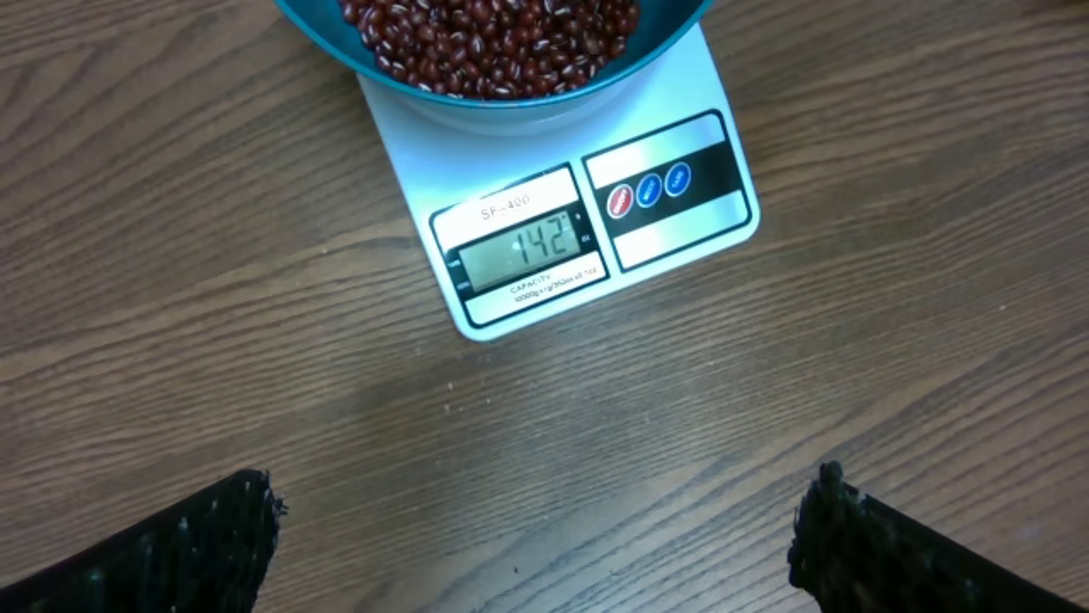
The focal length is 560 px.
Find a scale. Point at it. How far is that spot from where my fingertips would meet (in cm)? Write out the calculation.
Where the fingertips would meet: pixel (540, 504), depth ≈ 9.5 cm
Scale: pixel (565, 211), depth ≈ 25.0 cm
Ahead = object depth - fingertip depth = 25.0 - 9.5 = 15.5 cm
Right of the fingertips ≈ 1.0 cm
Down from the fingertips ≈ -7.7 cm
Straight-line distance = sqrt(ahead^2 + right^2 + down^2) = sqrt(15.5^2 + 1.0^2 + (-7.7)^2) = 17.3 cm
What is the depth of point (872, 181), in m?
0.279
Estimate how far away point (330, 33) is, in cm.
18.7
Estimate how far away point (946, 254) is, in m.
0.283
